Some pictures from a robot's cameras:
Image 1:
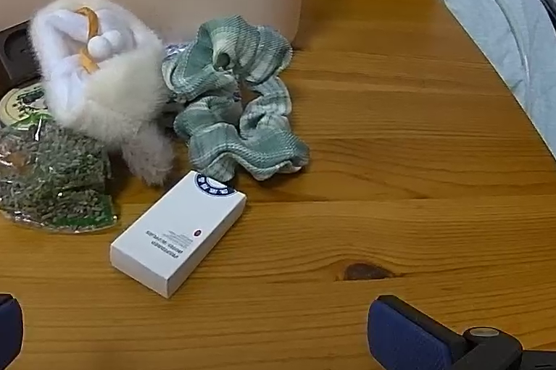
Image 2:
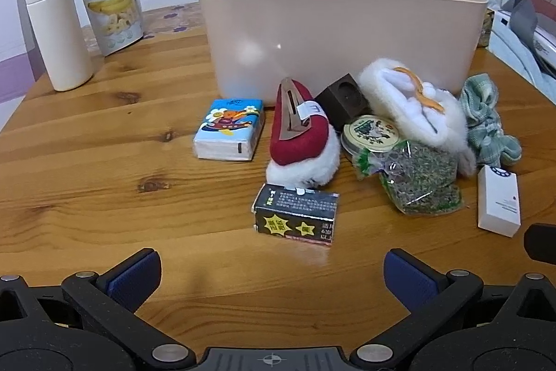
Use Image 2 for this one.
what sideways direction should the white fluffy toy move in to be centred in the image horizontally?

Left.

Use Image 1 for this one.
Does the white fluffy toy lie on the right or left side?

Left.

